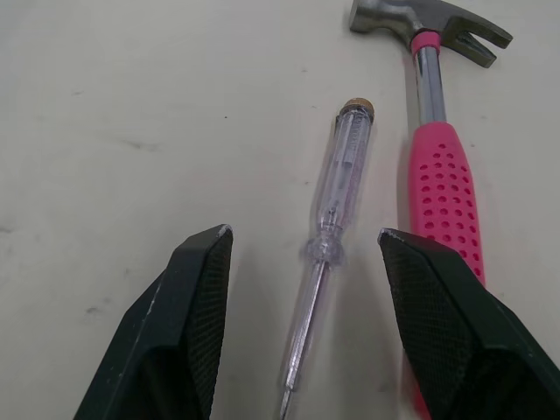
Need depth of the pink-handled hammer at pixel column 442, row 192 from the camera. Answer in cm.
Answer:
~11.0 centimetres
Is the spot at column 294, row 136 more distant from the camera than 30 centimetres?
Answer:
no
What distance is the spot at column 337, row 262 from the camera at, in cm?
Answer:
~10.7 centimetres
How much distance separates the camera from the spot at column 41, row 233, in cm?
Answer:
~10.5 centimetres
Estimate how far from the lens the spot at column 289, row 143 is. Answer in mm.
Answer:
~128 millimetres
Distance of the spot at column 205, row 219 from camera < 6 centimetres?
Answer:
no
